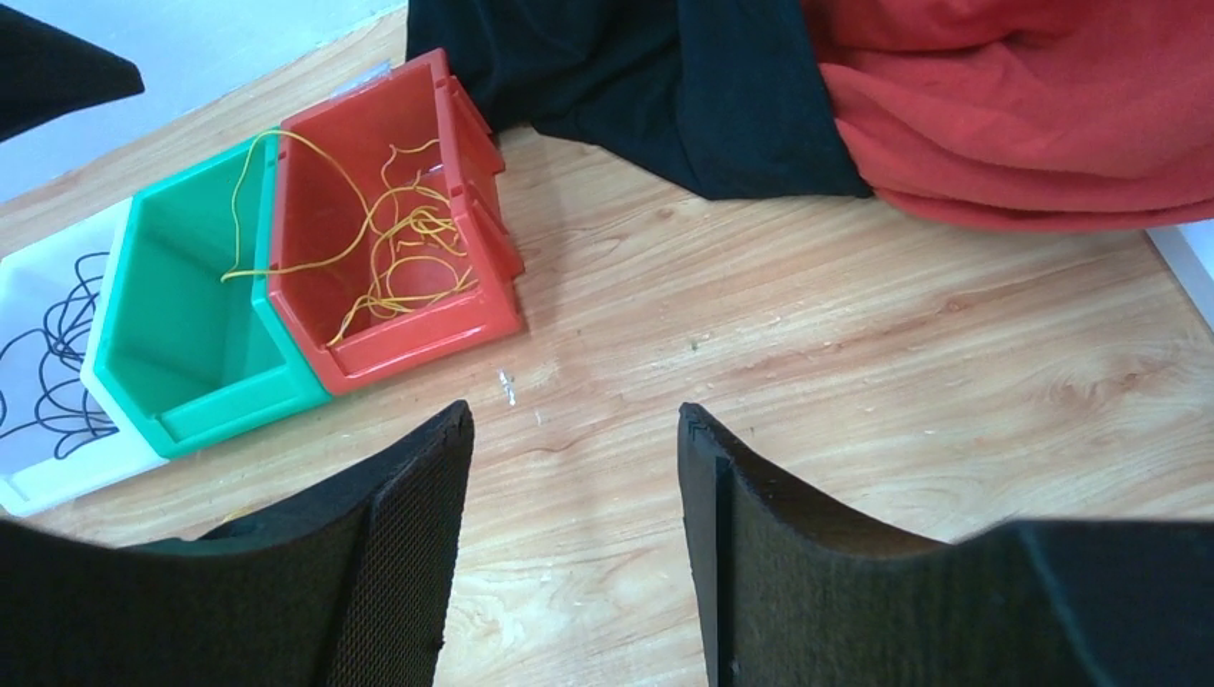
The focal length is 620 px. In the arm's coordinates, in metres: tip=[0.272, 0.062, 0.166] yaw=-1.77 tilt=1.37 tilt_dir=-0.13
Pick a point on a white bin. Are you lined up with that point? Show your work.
White bin: pixel (36, 480)
Going straight down, the gripper lands at: (702, 537)
Offset right in the image ≈ -0.409 m
Offset up in the image ≈ 0.051 m
Image right, in the arm's axes = (cos(yaw), sin(yaw)) = (cos(-1.77), sin(-1.77)) = (-0.198, -0.980)
Image up, in the arm's axes = (-sin(yaw), cos(yaw)) = (0.980, -0.198)
Move = offset right * image right + offset up * image up = -0.409 * (-0.198, -0.980) + 0.051 * (0.980, -0.198) = (0.131, 0.391) m
New position = tip + move = (0.272, 0.062) + (0.131, 0.391) = (0.403, 0.453) m
Distance to move = sqrt(0.131^2 + 0.391^2) = 0.412 m
Lined up (within 0.02 m)? 0.412 >= 0.02, so no
